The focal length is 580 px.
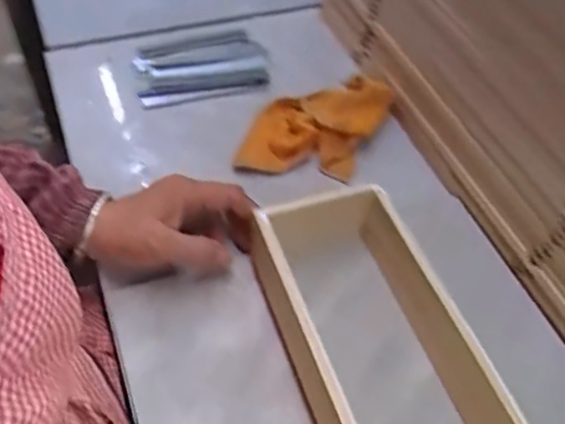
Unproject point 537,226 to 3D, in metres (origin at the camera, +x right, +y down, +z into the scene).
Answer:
(0.194, 0.011, 0.444)

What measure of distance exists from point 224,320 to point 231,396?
0.06 metres

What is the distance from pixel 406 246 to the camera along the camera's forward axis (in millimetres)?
404

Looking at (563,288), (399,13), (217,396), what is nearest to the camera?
(217,396)

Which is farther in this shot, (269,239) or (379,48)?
(379,48)

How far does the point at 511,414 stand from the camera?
1.086 ft

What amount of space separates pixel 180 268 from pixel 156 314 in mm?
41

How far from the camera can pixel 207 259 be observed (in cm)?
43.5

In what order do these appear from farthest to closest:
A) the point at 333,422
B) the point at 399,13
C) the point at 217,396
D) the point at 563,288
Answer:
the point at 399,13
the point at 563,288
the point at 217,396
the point at 333,422

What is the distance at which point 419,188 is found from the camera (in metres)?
0.58

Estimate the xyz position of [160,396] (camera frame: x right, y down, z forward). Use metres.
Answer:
(-0.079, 0.121, 0.380)

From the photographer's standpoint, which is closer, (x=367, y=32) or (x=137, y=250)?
(x=137, y=250)

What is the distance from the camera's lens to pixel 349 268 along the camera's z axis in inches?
18.14

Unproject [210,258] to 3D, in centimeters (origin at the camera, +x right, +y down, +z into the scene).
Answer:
(-5.4, 3.5, 43.5)

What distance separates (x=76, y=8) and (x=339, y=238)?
0.78 metres

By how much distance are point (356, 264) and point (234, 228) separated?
10.1cm

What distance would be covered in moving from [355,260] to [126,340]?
18.3cm

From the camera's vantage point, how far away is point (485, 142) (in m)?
0.46

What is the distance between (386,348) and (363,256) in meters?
0.07

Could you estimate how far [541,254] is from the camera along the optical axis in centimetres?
43.5

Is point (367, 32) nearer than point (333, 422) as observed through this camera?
No

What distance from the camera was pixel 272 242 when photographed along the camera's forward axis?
0.39 metres

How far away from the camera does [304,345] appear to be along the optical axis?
0.36m
